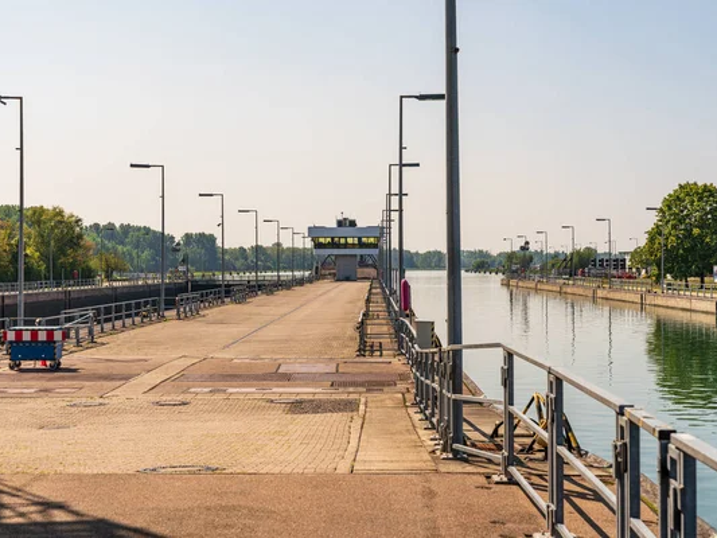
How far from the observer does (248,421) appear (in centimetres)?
1523

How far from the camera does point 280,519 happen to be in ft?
26.6

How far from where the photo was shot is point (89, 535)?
7.53 meters

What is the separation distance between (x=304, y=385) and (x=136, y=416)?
5.75m

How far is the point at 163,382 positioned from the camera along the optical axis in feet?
69.7

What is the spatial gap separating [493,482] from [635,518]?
4501 millimetres

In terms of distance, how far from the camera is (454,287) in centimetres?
1303

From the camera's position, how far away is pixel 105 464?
10829 mm

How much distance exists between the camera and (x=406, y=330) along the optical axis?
26.4m

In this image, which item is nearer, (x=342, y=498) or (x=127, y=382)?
(x=342, y=498)

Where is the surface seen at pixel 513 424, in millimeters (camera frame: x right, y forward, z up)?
(1440, 9505, -1446)

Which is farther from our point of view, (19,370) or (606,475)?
(19,370)

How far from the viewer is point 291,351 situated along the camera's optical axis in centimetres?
2967

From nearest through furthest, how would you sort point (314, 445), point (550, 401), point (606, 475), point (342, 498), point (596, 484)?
point (596, 484), point (550, 401), point (342, 498), point (606, 475), point (314, 445)

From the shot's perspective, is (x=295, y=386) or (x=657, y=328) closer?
(x=295, y=386)

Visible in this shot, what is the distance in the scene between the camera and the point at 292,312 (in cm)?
5594

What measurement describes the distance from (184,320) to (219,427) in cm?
3407

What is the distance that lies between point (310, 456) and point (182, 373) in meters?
12.2

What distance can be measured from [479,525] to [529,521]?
420 mm

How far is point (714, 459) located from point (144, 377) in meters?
19.6

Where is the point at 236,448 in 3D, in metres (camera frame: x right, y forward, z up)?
(-1.47, 12.22, -2.15)

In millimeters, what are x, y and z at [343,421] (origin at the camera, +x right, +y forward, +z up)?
(-222, 15303, -2292)

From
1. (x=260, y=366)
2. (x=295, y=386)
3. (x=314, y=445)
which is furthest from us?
(x=260, y=366)
